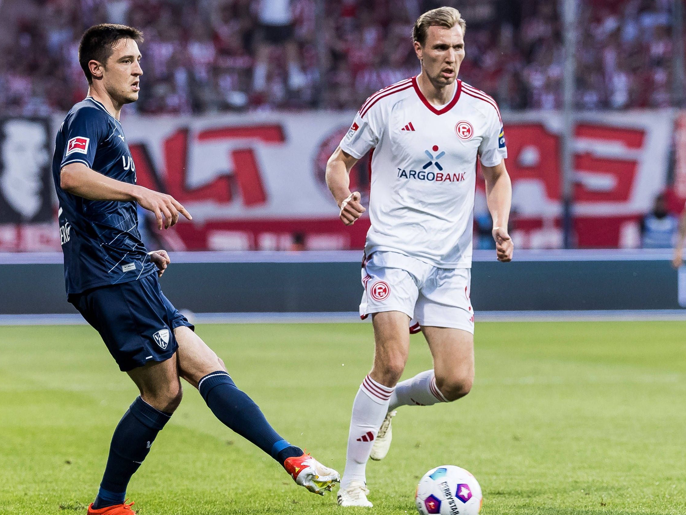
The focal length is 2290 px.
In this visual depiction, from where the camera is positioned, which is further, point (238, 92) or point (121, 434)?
point (238, 92)

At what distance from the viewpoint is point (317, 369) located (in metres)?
22.8

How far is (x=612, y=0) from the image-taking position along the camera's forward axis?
46.6m

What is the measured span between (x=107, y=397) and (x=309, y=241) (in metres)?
20.3

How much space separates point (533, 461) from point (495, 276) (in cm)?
2142

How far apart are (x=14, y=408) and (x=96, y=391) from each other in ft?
6.80

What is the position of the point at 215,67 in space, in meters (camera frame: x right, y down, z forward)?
(-2.28, -3.41, 41.07)

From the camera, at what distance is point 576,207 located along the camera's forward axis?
39328mm

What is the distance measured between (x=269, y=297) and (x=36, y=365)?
11177 millimetres

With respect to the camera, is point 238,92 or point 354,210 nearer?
point 354,210

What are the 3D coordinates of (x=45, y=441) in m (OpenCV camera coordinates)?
(-1.91, 1.18, 14.66)

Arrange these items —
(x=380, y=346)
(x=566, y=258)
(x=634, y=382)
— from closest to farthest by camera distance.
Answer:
(x=380, y=346)
(x=634, y=382)
(x=566, y=258)

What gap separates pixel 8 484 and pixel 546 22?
34.3 m

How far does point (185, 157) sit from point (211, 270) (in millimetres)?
5168

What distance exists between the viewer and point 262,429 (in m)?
9.22

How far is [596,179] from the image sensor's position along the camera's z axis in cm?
3955

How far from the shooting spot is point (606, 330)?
102 ft

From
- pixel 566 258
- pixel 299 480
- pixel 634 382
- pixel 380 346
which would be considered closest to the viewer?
pixel 299 480

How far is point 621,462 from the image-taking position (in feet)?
41.8

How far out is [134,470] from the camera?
9.67 metres

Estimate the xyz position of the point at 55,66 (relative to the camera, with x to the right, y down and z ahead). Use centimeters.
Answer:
(-532, -353, 4227)

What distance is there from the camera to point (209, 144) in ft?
128

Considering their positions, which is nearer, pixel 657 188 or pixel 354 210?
pixel 354 210
